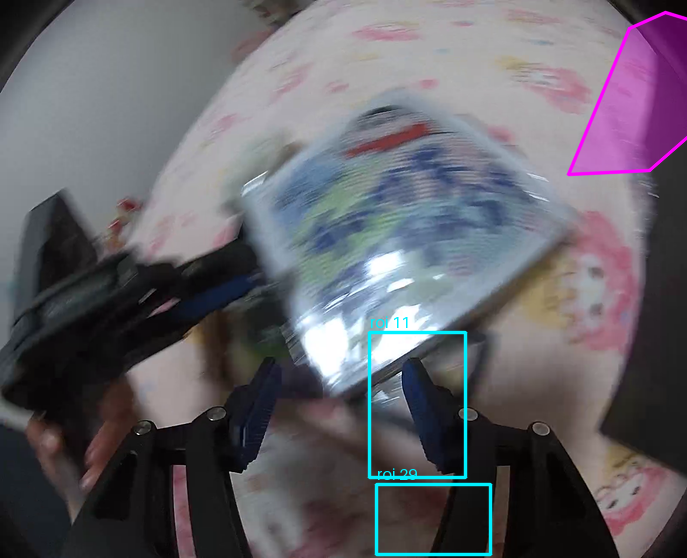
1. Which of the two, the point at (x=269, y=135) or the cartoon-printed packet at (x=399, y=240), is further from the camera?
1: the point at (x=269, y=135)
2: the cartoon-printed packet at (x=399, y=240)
1: the point at (x=269, y=135)
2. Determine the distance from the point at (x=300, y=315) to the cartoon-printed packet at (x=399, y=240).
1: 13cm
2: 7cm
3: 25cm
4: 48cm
2: 7cm
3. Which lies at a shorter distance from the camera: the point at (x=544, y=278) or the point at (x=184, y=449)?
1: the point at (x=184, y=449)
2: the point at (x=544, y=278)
1: the point at (x=184, y=449)
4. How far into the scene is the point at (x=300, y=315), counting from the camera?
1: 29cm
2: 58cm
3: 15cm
3: 15cm
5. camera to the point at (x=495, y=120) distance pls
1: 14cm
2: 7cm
1: 14cm
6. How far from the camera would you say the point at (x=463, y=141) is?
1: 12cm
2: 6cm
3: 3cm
1: 12cm
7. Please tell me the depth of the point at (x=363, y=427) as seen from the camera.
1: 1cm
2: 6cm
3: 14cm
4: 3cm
3: 14cm
